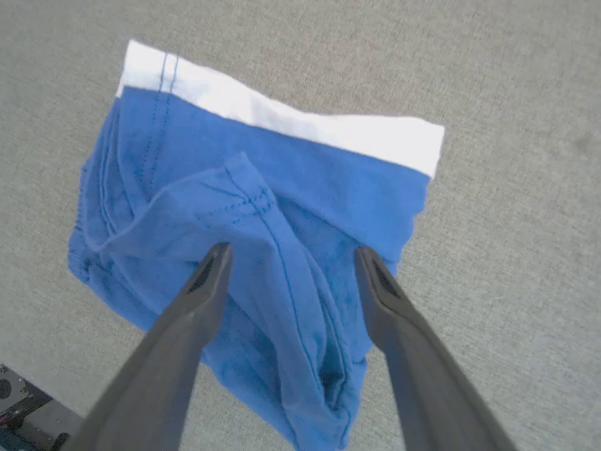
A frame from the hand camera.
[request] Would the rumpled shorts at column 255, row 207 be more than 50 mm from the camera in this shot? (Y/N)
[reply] Y.
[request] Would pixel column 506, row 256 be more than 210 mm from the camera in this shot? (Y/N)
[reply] N.
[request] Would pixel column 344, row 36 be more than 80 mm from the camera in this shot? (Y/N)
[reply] Y.
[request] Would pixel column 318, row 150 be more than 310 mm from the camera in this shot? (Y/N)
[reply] N.
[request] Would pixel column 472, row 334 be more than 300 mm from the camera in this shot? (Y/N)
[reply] N.
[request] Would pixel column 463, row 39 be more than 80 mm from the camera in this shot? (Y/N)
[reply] Y.
